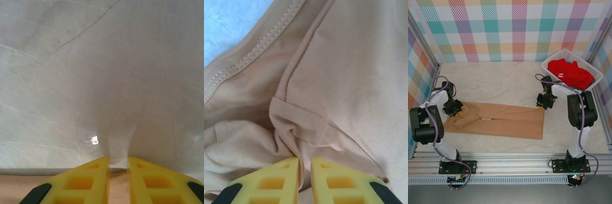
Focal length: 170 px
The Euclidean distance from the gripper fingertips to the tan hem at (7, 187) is four inches.
